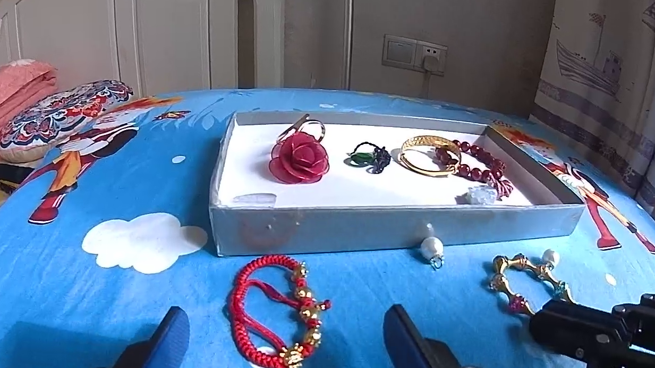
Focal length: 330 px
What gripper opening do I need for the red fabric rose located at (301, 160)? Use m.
0.042m
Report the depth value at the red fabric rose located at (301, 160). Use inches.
9.4in
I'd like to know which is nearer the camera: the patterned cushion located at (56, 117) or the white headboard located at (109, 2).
the patterned cushion
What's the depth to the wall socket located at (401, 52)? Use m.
0.734m
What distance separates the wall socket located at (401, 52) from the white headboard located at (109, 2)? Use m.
0.871m
